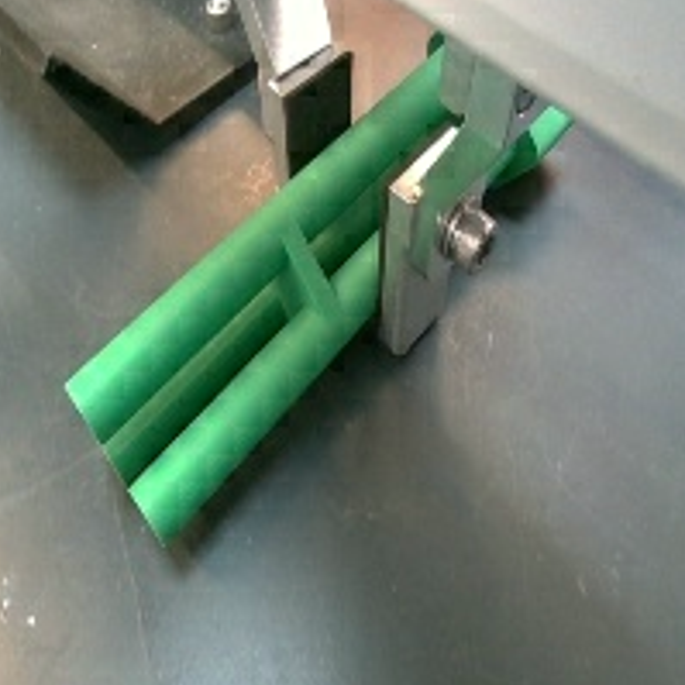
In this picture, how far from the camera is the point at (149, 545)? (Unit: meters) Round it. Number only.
0.12

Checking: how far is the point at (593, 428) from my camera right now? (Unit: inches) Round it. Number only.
5

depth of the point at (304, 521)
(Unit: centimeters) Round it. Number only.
12

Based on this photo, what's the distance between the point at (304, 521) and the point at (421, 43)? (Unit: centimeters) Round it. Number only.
16

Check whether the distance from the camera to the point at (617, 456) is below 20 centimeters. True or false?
True

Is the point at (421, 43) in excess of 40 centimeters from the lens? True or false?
False

